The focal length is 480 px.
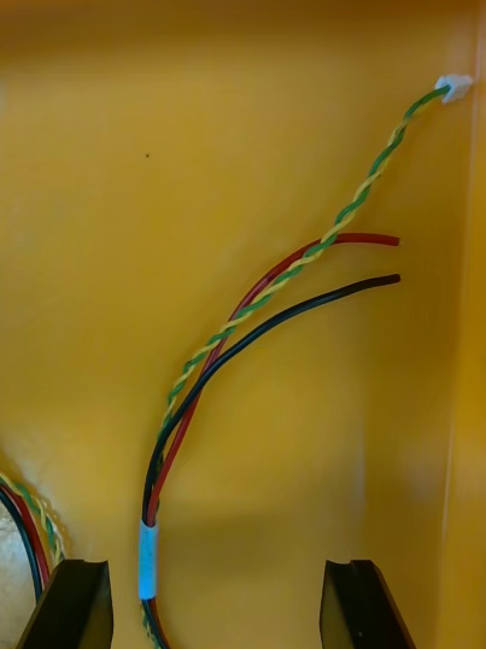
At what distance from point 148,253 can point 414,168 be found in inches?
2.29

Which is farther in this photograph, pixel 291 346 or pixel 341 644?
pixel 291 346

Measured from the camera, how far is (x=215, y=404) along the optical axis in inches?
4.41

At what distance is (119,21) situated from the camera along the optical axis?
0.088 meters

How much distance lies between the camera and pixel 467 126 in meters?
0.100

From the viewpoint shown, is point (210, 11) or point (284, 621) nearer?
point (210, 11)

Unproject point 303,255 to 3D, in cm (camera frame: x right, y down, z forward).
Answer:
(1.3, -1.5, 10.4)

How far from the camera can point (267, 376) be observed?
0.366 ft

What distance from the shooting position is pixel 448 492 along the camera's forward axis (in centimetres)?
12.7

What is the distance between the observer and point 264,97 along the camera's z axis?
94mm

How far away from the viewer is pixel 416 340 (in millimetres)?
114

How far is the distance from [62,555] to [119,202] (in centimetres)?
9.1

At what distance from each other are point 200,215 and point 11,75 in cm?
4.3

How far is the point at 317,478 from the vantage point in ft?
0.399

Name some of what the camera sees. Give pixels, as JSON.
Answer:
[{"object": "cable", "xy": [148, 560]}]

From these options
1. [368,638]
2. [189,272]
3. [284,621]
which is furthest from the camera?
[284,621]

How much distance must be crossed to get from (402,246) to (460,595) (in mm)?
97

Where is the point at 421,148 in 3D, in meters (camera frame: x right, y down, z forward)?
(0.037, -0.036, 0.101)
